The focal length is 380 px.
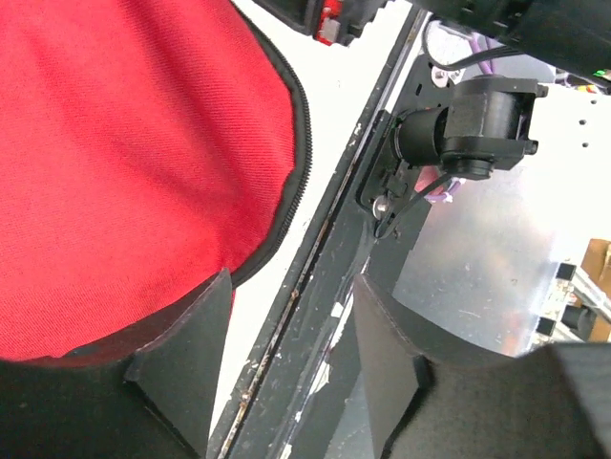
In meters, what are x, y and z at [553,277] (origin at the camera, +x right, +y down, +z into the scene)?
(0.456, 0.081, 0.691)

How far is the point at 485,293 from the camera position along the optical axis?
0.58 metres

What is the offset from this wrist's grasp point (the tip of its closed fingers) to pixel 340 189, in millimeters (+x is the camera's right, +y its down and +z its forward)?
(41, -67, 260)

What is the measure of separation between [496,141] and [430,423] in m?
0.31

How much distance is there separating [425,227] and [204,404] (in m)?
0.42

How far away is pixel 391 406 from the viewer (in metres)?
0.08

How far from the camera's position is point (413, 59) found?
0.44m

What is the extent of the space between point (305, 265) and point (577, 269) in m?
0.57

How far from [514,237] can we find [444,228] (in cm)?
18.0

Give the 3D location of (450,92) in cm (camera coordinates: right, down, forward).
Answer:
(17.8, -17.8, 46.8)

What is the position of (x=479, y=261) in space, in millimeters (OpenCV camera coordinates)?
(258, 41, 562)

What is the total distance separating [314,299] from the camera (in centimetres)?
40.9

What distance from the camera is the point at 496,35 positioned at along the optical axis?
0.15 metres

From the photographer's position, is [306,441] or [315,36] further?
[306,441]

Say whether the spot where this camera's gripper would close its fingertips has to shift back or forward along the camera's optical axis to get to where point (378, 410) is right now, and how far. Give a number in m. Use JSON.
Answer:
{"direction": "back", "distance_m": 0.056}

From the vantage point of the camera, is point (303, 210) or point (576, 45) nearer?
point (576, 45)

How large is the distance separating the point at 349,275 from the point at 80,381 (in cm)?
39.0

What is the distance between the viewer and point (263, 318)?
377 millimetres

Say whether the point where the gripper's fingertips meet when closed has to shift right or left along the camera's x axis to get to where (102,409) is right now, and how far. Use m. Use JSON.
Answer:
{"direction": "left", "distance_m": 0.024}

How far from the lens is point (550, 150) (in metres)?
0.31

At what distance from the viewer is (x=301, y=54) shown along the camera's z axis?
360 mm

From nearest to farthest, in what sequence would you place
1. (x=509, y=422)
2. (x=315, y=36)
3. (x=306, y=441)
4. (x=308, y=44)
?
(x=509, y=422)
(x=315, y=36)
(x=308, y=44)
(x=306, y=441)

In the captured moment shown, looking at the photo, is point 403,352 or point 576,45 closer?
point 403,352

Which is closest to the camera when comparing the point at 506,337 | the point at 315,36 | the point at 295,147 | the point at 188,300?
the point at 188,300

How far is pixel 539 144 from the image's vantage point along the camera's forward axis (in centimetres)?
30.8

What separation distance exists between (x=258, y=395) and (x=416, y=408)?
358 millimetres

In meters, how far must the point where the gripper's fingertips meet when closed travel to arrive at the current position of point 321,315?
0.28
